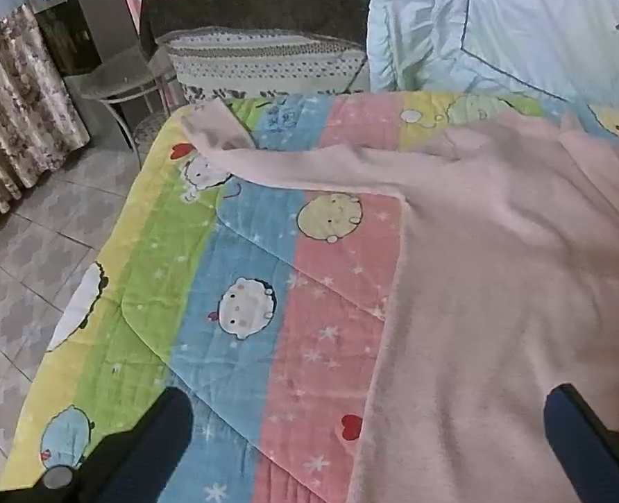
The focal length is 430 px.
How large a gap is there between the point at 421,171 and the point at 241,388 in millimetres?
318

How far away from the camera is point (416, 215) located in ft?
1.520

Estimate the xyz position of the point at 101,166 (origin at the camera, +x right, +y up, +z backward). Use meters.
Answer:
(-1.106, 0.443, -2.035)

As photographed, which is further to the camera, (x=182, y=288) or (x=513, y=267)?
(x=182, y=288)

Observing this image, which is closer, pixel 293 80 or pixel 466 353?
pixel 466 353

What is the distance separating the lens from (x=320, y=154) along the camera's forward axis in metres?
0.546

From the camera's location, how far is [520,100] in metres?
0.590

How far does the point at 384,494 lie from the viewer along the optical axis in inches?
11.53

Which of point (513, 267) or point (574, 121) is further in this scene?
point (574, 121)

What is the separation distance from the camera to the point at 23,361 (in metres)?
1.356

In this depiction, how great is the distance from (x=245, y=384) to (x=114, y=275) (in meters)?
0.239

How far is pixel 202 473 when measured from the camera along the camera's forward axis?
1.088 feet

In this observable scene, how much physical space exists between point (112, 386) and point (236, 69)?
1024 millimetres

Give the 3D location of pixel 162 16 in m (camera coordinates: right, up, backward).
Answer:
(-0.466, 0.704, -1.103)

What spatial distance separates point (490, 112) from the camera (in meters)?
0.578

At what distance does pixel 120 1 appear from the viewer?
5.482ft

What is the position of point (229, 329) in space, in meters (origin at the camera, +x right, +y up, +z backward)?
(-0.082, -0.078, -0.423)

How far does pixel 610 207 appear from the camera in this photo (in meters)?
0.423

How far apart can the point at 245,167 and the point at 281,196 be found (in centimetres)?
6.8

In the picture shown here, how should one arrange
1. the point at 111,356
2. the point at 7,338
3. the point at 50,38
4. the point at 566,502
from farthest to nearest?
the point at 50,38 > the point at 7,338 > the point at 111,356 > the point at 566,502

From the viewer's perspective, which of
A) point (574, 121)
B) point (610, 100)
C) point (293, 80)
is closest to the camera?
point (574, 121)

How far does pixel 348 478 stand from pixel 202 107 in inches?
24.44

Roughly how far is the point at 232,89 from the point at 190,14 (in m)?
0.279
